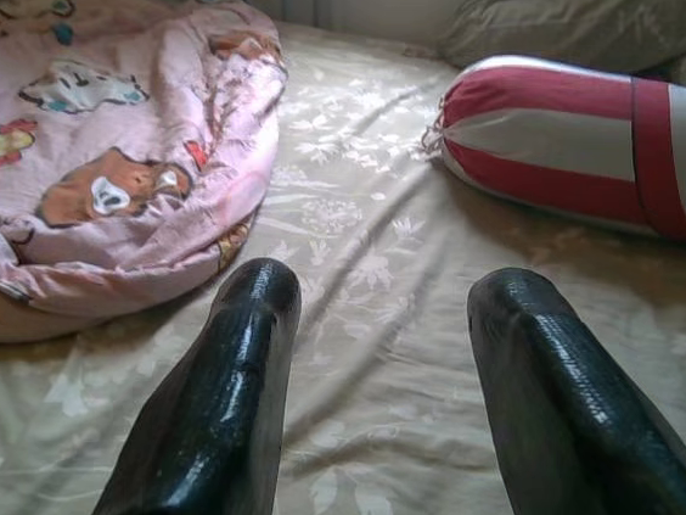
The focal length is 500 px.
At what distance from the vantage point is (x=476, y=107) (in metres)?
0.698

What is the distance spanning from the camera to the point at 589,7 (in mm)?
1087

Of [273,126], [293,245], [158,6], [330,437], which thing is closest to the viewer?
[330,437]

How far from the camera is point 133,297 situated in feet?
1.577

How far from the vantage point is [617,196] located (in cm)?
65.8

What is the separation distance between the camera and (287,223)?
65.3 cm

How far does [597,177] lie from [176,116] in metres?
0.630

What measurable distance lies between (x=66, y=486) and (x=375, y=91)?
35.26 inches

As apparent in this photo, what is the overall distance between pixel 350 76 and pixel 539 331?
1.096m

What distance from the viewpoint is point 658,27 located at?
1054mm

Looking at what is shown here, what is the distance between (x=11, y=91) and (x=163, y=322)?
22.24 inches

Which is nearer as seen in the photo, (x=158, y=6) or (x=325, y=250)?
(x=325, y=250)

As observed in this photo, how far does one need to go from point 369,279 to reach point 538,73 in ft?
1.260

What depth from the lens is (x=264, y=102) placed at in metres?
0.838

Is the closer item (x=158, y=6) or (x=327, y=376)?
(x=327, y=376)

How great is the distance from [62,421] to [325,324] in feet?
0.833

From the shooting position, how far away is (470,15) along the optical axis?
3.830ft

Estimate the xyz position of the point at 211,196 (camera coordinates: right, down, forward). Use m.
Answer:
(-0.162, -0.074, 0.601)

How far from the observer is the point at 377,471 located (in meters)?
0.407

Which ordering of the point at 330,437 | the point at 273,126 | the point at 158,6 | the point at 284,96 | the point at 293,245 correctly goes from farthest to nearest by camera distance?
1. the point at 158,6
2. the point at 284,96
3. the point at 273,126
4. the point at 293,245
5. the point at 330,437

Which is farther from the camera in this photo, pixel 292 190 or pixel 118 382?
pixel 292 190

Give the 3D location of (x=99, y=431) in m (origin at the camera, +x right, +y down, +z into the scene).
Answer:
(-0.204, 0.145, 0.405)

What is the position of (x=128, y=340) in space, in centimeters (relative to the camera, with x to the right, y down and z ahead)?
(-21.1, 8.1, 47.8)
